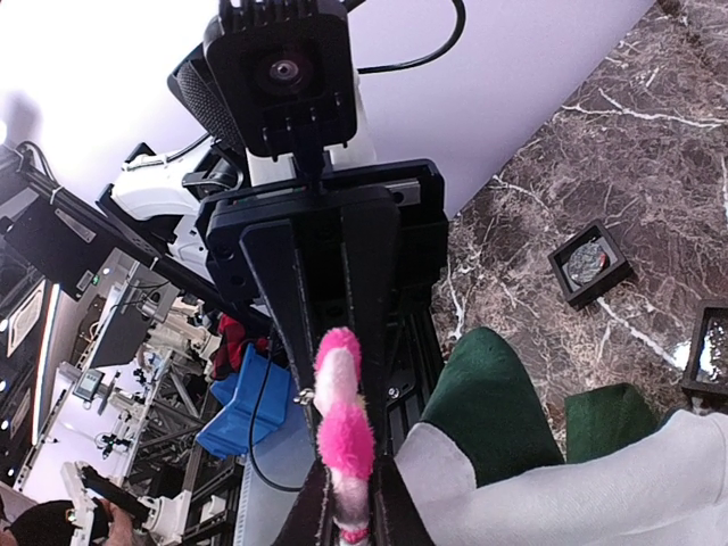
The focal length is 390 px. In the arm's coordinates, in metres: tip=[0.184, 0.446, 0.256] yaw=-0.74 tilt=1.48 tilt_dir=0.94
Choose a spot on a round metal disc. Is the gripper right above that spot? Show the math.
Round metal disc: pixel (587, 262)
Going straight down, the gripper lands at: (615, 542)
Error right in the image ≈ 0.090 m, ignoring height (the point only appears left of the landing spot because of the viewpoint)
Error up in the image ≈ 0.230 m
Image right, in the arm's axes = (cos(yaw), sin(yaw)) = (cos(-0.74), sin(-0.74)) = (0.738, -0.674)
Image up, in the arm's axes = (-sin(yaw), cos(yaw)) = (0.674, 0.738)
Move = error right × image right + error up × image up = 0.090 × (0.738, -0.674) + 0.230 × (0.674, 0.738) = (0.221, 0.109) m
Target = tip + move = (0.184, 0.446) + (0.221, 0.109) = (0.405, 0.555) m
Distance to move = √(0.221² + 0.109²) = 0.246 m
Lined up (within 0.02 m)? 0.246 ≥ 0.02, so no
